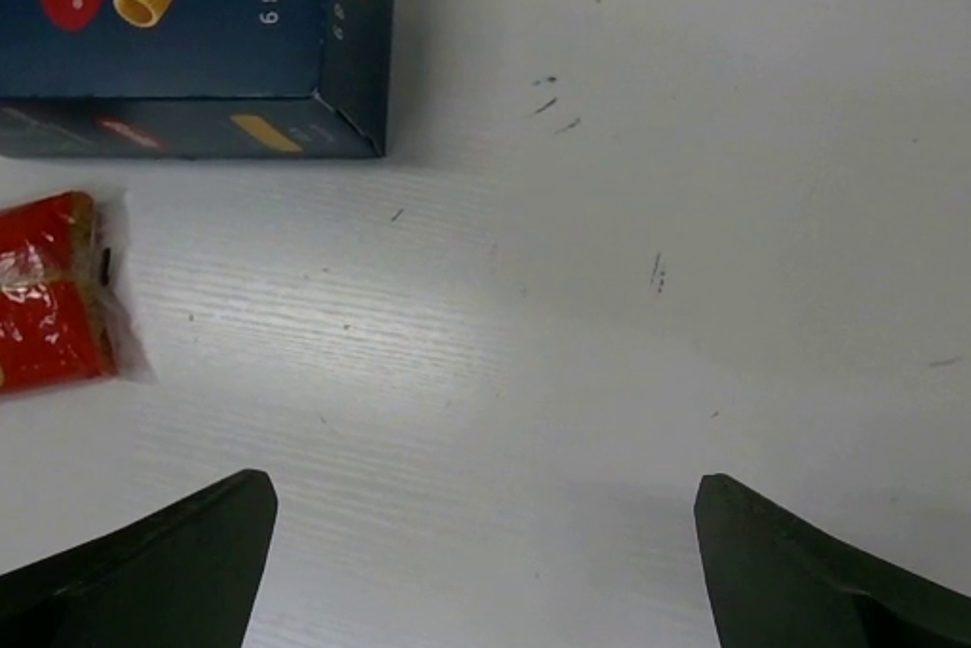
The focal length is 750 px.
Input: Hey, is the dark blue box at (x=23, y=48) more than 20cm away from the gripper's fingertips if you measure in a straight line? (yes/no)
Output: Yes
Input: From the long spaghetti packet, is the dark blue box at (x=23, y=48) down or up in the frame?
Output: Up
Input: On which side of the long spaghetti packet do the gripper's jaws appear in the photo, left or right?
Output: Right
